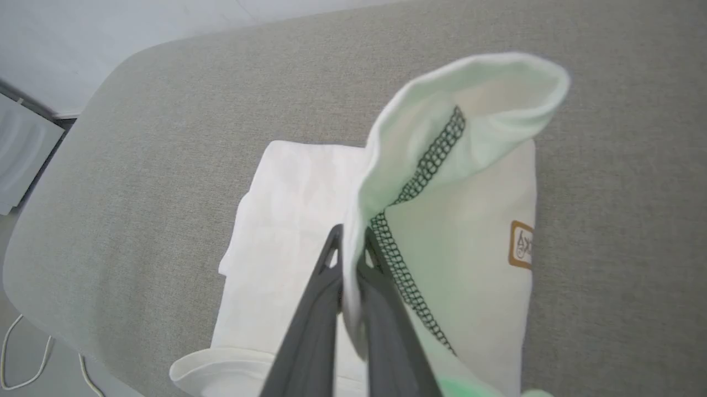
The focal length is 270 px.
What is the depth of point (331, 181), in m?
0.216
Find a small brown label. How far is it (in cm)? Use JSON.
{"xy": [522, 246], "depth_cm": 14.6}
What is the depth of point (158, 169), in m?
0.289
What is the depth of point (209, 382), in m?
0.196
